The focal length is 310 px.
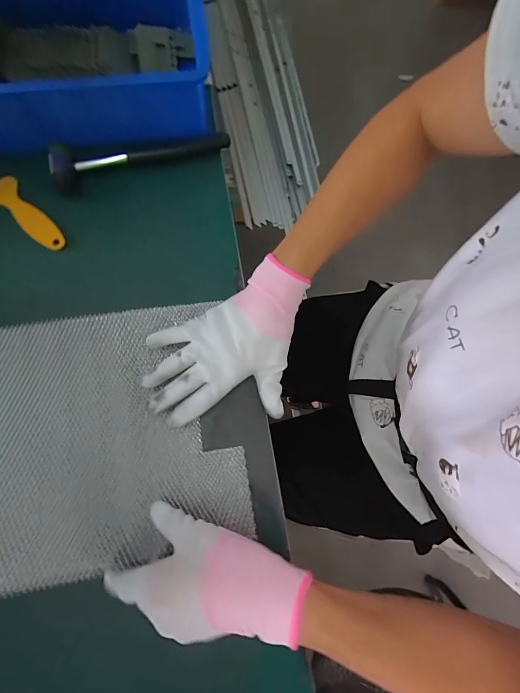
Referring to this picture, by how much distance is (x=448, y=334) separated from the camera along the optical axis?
0.798ft

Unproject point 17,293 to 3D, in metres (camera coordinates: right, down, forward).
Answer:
(-0.359, -0.078, 0.466)

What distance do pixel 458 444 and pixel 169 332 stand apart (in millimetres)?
281

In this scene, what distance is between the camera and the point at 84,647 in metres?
0.354

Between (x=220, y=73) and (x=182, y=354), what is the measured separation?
66.5 cm

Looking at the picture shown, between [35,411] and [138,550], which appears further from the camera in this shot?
[35,411]

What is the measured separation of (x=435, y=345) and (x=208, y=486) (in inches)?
9.79

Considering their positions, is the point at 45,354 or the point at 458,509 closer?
the point at 458,509

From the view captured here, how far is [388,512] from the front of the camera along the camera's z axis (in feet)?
1.533

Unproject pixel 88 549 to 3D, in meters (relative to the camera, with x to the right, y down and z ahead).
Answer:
(-0.153, 0.181, 0.280)

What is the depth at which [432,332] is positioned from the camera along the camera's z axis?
26.8 centimetres

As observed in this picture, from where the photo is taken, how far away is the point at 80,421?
12.80 inches

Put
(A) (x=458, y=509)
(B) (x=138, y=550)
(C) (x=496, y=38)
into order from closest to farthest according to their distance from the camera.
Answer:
(C) (x=496, y=38)
(A) (x=458, y=509)
(B) (x=138, y=550)

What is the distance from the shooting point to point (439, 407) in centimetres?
26.3

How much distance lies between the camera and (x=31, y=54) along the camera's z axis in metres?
0.379

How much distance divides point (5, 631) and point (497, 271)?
580mm

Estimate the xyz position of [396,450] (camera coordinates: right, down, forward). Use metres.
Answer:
(0.177, 0.135, 0.409)

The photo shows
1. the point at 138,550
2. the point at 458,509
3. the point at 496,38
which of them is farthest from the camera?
the point at 138,550

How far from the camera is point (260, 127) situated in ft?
2.060

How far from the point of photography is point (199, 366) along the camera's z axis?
1.055 ft

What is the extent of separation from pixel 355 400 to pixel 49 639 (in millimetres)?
457

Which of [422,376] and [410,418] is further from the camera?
[410,418]

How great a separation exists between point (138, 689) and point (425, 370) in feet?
1.461
